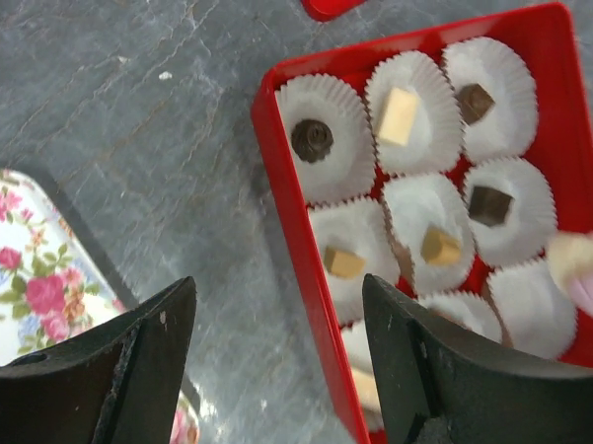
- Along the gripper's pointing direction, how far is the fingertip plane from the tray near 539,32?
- Roughly 7 in.
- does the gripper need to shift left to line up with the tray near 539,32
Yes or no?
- No.
